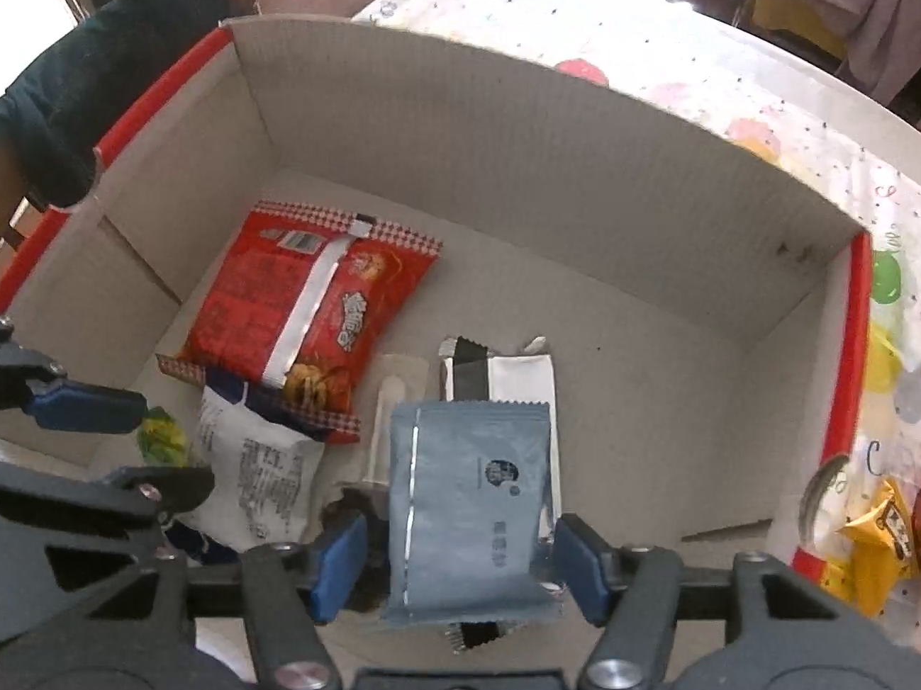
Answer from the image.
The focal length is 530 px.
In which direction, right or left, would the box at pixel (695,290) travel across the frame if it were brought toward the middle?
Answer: left
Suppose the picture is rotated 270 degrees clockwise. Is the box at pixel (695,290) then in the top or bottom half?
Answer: top
